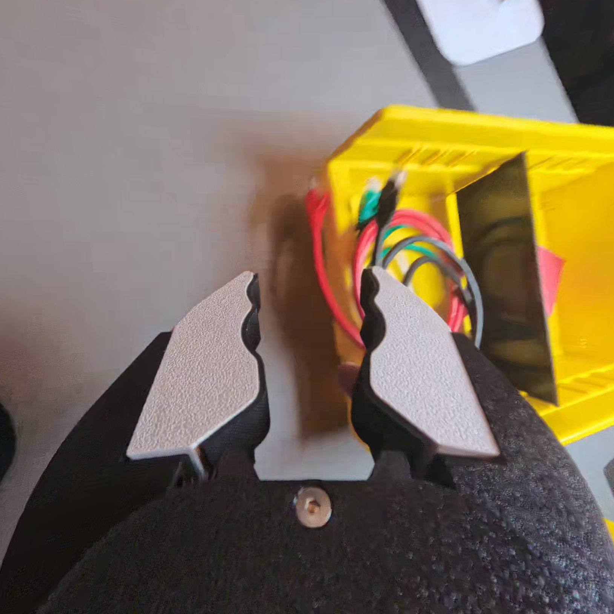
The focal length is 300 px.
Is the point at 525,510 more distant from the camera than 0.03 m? yes
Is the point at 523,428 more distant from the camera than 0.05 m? yes
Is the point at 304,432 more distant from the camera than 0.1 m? yes
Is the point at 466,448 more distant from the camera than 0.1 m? no
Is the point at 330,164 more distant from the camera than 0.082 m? yes
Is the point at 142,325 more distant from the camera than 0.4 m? no
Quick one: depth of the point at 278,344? about 0.245 m
